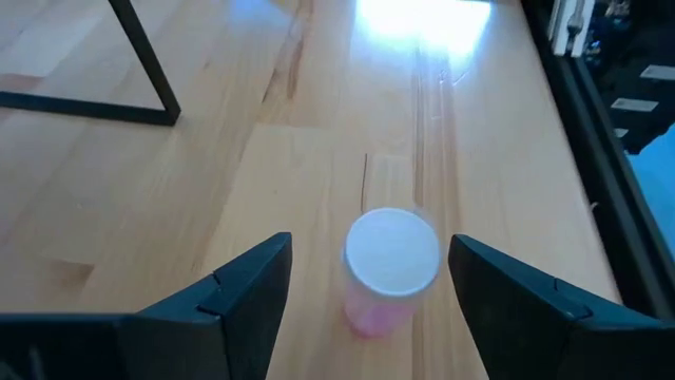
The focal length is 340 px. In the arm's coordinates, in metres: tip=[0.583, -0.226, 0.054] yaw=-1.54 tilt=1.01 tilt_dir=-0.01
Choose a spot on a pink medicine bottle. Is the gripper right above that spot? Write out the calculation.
Pink medicine bottle: pixel (390, 259)
Spot straight below the gripper: (372, 252)
Error right in the image ~ 0.003 m
Error up in the image ~ -0.009 m
Image right, in the arm's axes = (cos(yaw), sin(yaw)) = (cos(-1.54), sin(-1.54)) = (0.031, -1.000)
Image up, in the arm's axes = (-sin(yaw), cos(yaw)) = (1.000, 0.031)
Move = error right * image right + error up * image up = 0.003 * (0.031, -1.000) + (-0.009) * (1.000, 0.031) = (-0.009, -0.003) m
Target = tip + move = (0.583, -0.226) + (-0.009, -0.003) = (0.574, -0.229) m
Distance to move = sqrt((-0.009)**2 + (-0.003)**2) = 0.009 m
Lined up (within 0.02 m)? 0.009 < 0.02, so yes
